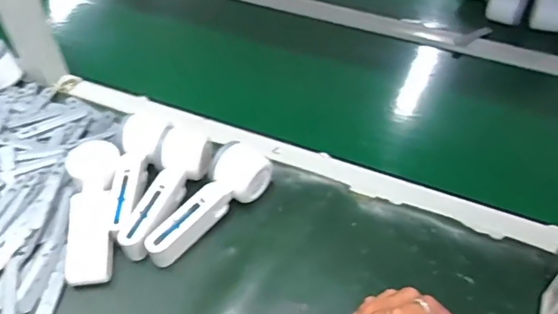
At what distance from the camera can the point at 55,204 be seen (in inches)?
24.15

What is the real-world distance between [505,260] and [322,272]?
0.656 ft

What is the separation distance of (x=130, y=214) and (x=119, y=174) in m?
0.06

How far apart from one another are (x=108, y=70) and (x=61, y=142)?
45.2cm

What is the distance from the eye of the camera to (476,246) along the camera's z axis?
58.3 cm

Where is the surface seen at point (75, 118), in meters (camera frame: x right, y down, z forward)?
(-0.275, -0.052, 0.713)

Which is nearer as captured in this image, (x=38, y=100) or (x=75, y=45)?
(x=38, y=100)

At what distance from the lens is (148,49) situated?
3.546ft

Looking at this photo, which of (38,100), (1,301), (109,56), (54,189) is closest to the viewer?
(1,301)

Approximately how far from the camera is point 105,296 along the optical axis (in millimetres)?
549

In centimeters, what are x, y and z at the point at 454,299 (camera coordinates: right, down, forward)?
(18.2, 14.8, 55.1)

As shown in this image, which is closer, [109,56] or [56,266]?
[56,266]

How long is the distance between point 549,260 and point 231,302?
34.6 cm

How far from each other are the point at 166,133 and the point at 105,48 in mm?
523

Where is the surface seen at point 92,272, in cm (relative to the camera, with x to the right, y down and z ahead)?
(-19.4, 12.0, 54.9)

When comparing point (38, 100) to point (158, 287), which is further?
point (38, 100)

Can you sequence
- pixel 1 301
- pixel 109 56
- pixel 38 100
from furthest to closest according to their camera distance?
pixel 109 56 > pixel 38 100 > pixel 1 301

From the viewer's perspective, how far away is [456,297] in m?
0.55

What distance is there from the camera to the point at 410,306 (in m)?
0.47

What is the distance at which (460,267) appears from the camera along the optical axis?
22.49 inches

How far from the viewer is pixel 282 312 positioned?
545 millimetres

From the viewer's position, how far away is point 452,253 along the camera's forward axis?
0.58 metres

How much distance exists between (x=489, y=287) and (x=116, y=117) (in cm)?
51.1
